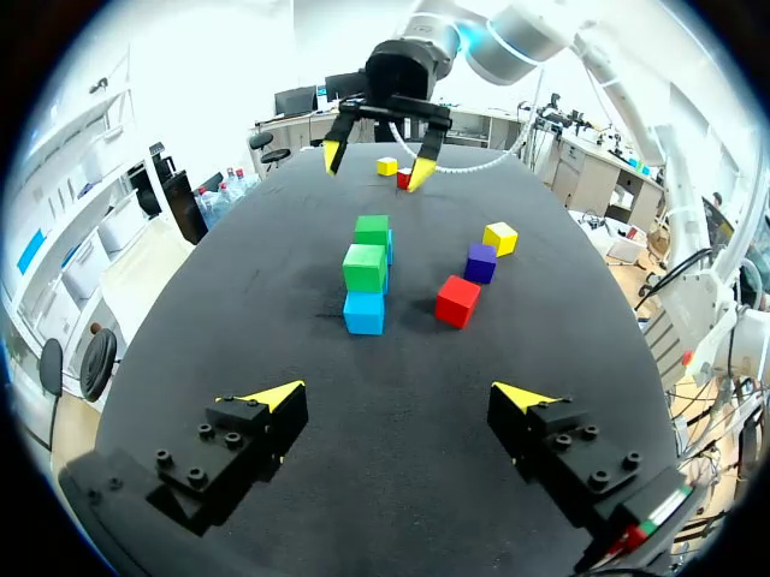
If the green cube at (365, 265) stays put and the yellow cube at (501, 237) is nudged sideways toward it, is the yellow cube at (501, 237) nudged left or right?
left
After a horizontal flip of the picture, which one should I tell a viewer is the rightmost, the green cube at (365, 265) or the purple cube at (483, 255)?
the green cube
